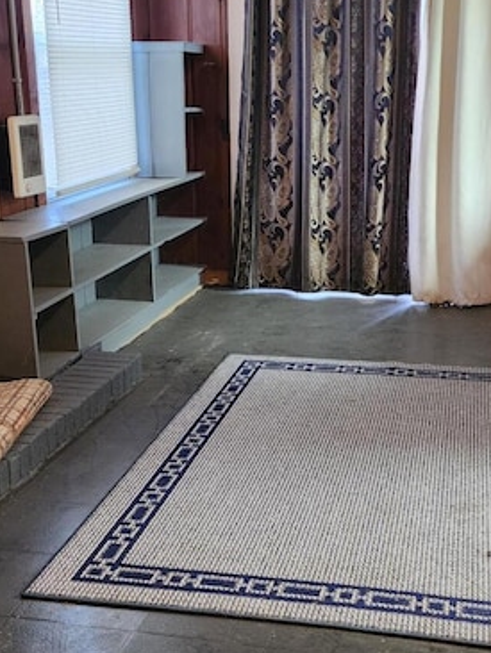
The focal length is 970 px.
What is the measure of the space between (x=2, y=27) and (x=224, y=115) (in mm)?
1888

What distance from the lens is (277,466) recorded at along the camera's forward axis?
3250 millimetres

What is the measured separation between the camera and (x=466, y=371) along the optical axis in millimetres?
4177

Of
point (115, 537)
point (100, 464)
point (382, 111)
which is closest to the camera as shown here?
point (115, 537)

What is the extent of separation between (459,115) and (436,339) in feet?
4.23

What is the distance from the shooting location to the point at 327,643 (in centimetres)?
229

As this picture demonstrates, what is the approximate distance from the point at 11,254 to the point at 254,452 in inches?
45.5

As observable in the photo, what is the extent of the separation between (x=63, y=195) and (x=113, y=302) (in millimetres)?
639

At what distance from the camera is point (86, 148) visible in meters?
4.77

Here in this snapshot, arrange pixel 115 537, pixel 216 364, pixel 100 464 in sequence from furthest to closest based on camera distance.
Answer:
pixel 216 364 → pixel 100 464 → pixel 115 537

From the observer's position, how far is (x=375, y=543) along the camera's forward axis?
2725mm

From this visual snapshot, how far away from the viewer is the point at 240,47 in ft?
18.0

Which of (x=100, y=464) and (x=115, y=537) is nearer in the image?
(x=115, y=537)

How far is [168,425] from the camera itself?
11.9 ft

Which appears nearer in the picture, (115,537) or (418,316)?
(115,537)

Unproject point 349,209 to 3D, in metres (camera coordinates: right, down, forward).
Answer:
(0.58, -0.66, 5.46)

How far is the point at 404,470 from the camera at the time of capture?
320 centimetres

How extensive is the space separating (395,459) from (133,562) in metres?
1.05

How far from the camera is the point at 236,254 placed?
18.7 feet

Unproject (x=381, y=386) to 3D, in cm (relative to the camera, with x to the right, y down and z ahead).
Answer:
(56, 25, 402)

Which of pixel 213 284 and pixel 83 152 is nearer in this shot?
pixel 83 152

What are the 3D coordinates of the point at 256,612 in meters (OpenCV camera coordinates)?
(0.03, 0.71, 2.40)

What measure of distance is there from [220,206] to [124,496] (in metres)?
3.00
